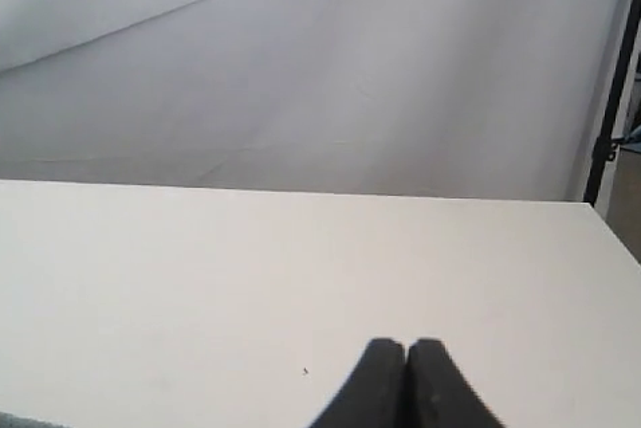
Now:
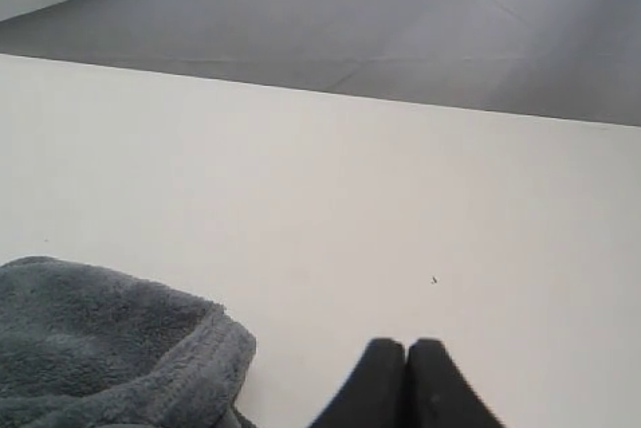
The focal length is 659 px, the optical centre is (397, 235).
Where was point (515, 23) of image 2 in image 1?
[379, 107]
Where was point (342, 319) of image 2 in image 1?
[211, 425]
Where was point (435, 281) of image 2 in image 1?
[306, 372]
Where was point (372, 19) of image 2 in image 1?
[240, 109]
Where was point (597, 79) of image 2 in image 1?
[460, 154]
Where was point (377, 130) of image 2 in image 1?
[245, 222]
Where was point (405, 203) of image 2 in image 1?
[275, 294]
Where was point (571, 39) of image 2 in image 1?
[433, 119]
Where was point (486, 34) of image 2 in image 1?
[353, 118]
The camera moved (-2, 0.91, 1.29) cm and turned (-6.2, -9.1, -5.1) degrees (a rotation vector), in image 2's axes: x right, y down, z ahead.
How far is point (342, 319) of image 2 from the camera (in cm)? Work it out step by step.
In image 1: (211, 425)
Lens distortion: small
Without the rotation = (211, 425) rotated by (6.2, 9.1, 5.1) degrees = (311, 333)
Shift in x = 311 - 342 = -31 px
Pixels from centre = 311 - 397 = -86 px
Depth = (focal length × move right - pixels from centre × move ahead) / shift = (659 × (-2) - (-86) × 1.29) / (-31) = (-1318 - (-110.94)) / (-31) = -1207.06 / (-31) = 38.9 cm
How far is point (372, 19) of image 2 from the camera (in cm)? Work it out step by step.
In image 1: (240, 109)
Lens distortion: small
Without the rotation = (240, 109) rotated by (6.2, 9.1, 5.1) degrees = (360, 28)
Shift in x = 360 - 372 = -12 px
Pixels from centre = 360 - 397 = -37 px
Depth = (focal length × move right - pixels from centre × move ahead) / shift = (659 × (-2) - (-37) × 1.29) / (-12) = (-1318 - (-47.73)) / (-12) = -1270.27 / (-12) = 105.9 cm
